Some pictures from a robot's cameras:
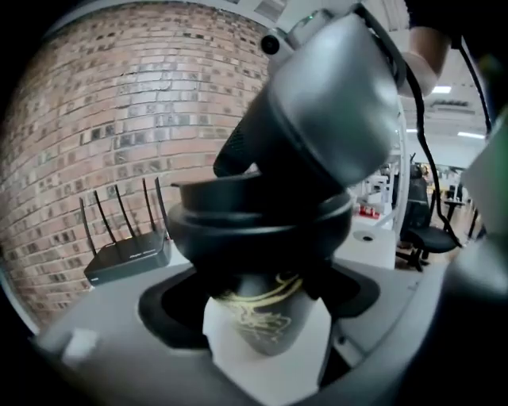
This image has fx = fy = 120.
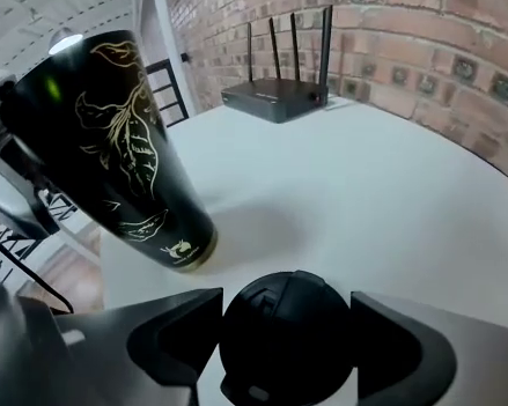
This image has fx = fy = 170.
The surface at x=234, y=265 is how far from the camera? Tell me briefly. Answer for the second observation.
149 mm.
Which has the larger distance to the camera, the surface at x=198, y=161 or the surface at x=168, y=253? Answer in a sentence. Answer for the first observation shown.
It would be the surface at x=198, y=161.
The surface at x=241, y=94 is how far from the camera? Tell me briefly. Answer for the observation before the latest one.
Looks like 502 mm.
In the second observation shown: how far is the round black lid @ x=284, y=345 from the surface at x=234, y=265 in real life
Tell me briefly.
Estimated: 79 mm.
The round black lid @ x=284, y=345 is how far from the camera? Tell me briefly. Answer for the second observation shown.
Roughly 84 mm.
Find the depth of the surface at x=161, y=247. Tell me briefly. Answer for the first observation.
Estimated at 238 mm.
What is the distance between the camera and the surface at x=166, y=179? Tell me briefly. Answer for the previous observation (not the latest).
Approximately 398 mm.
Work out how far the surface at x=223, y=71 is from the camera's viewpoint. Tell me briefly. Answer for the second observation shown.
Approximately 882 mm.
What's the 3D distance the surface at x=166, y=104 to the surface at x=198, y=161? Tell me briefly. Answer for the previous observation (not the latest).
Around 288 mm, point to point.
